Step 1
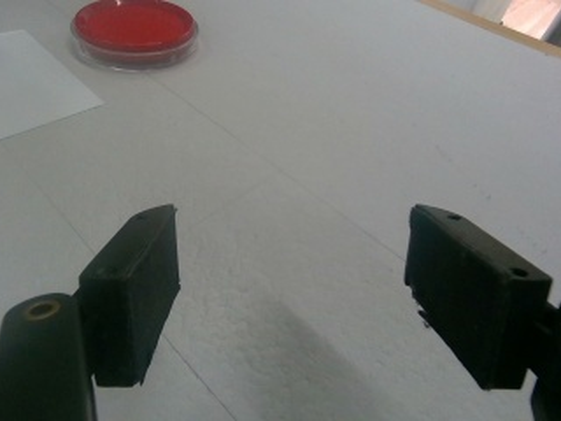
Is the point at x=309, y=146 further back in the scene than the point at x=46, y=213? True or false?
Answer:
True.
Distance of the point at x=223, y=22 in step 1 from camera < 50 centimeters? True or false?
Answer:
True.
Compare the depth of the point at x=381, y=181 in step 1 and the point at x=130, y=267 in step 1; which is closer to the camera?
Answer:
point at x=130, y=267 in step 1
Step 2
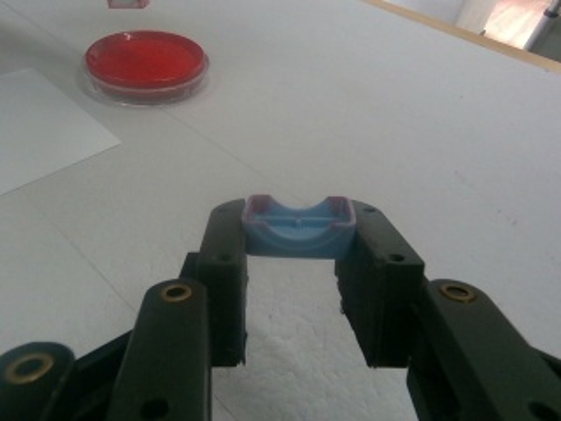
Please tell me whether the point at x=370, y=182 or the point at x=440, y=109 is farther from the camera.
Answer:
point at x=440, y=109
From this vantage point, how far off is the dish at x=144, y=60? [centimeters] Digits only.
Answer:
24.0
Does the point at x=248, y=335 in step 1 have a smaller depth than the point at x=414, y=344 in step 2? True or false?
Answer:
False.
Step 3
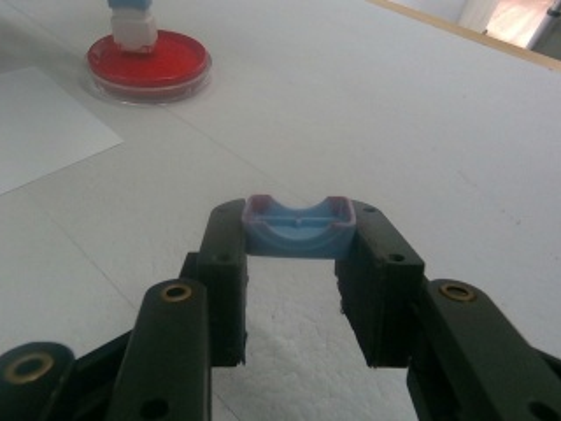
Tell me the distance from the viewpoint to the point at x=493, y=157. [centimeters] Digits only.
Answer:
23.8
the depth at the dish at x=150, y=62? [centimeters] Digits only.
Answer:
23.7
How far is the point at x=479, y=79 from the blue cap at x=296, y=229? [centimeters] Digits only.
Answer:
30.0
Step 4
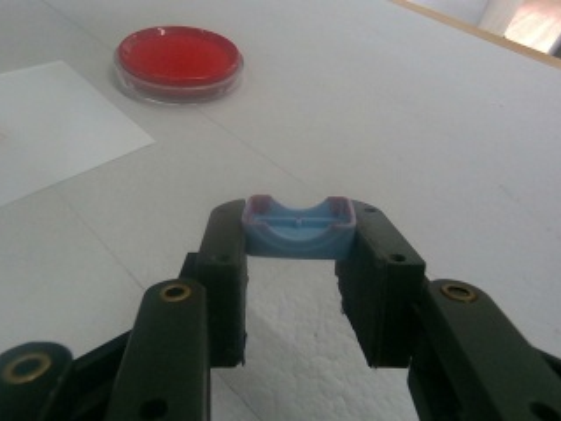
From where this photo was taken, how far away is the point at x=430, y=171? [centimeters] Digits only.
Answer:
21.5
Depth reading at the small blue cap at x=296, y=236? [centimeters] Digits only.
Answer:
7.7
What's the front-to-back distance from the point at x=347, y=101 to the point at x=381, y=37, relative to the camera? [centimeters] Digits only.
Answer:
8.3
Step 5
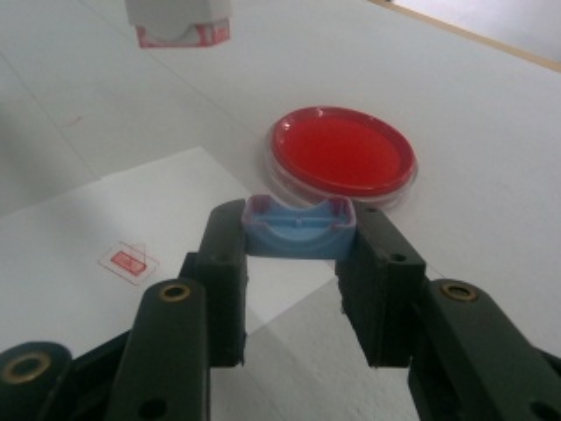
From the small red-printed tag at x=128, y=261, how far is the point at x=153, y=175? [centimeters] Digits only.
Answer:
5.4
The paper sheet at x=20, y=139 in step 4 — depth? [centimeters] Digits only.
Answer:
18.1
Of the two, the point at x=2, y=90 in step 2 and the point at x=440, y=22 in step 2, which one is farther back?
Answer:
point at x=440, y=22 in step 2
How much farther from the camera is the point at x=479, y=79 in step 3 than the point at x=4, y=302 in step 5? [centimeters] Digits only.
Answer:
18.2
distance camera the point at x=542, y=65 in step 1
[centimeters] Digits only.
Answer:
32.1
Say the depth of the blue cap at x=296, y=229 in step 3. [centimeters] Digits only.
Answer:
7.9
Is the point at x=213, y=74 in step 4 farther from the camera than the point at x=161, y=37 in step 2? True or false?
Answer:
False.
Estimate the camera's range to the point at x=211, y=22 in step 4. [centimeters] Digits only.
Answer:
31.0
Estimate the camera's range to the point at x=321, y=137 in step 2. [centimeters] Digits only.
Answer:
23.0
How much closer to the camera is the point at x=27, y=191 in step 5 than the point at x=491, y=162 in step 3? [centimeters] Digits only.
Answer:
6.4
